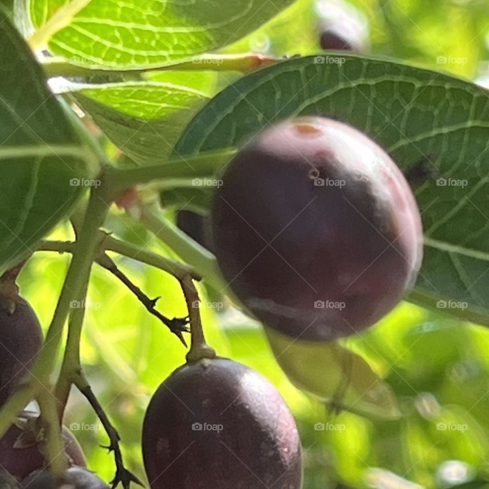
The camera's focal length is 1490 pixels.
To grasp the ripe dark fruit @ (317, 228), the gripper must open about 1.8 cm.
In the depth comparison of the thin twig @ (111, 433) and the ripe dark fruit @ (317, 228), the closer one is the ripe dark fruit.
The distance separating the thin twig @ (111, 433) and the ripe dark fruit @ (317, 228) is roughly 3.7 cm.
